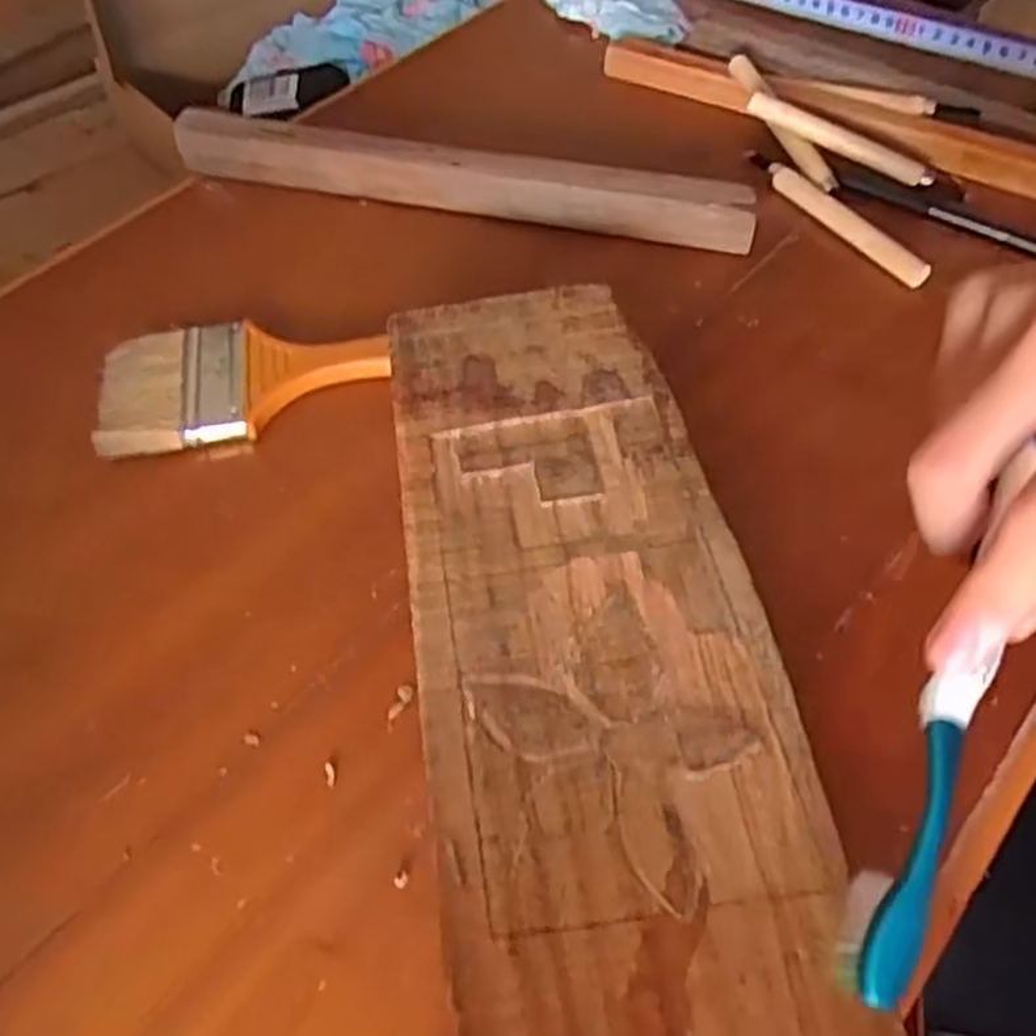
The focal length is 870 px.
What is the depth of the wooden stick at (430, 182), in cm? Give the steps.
Edge pixels: (174, 134), (754, 222)
Real size ≈ 31.6 cm
Apparent size = √((754 − 174)² + (222 − 134)²) = 587 px
Depth = focal length × real size ÷ apparent size = 870 × 31.6 ÷ 587 = 46.8 cm
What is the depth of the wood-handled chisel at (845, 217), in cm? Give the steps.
Edge pixels: (746, 153), (925, 281)
Real size ≈ 11.4 cm
Apparent size = √((925 − 746)² + (281 − 153)²) = 220 px
Depth = focal length × real size ÷ apparent size = 870 × 11.4 ÷ 220 = 45.1 cm
